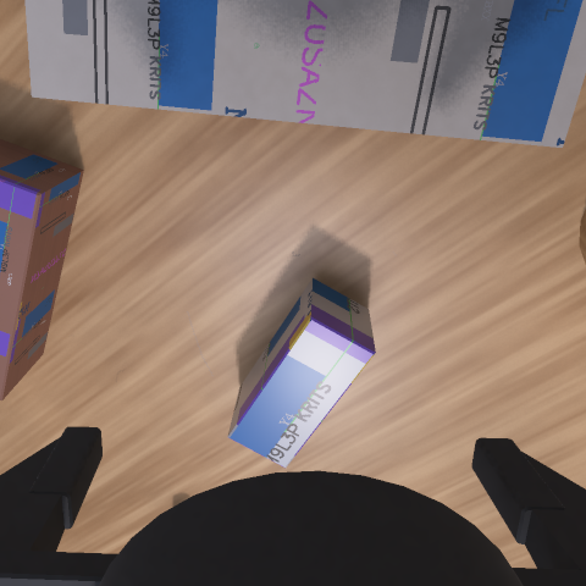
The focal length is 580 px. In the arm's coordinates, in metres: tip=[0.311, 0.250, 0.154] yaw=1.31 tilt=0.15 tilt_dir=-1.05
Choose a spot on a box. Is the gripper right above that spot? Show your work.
Box: at (302, 372)
Where the gripper would land: (303, 259)
Offset right in the image ≈ 0.003 m
Offset up in the image ≈ -0.035 m
Image right, in the arm's axes = (cos(yaw), sin(yaw)) = (cos(1.31), sin(1.31)) = (0.258, 0.966)
Image up, in the arm's axes = (-sin(yaw), cos(yaw)) = (-0.966, 0.258)
Move = offset right × image right + offset up × image up = 0.003 × (0.258, 0.966) + (-0.035) × (-0.966, 0.258) = (0.035, -0.006) m
Goal = tip + move = (0.311, 0.250) + (0.035, -0.006) = (0.346, 0.244) m
Distance to move = √(0.035² + (-0.006)²) = 0.036 m
Lined up (within 0.02 m)? 0.036 ≥ 0.02, so no
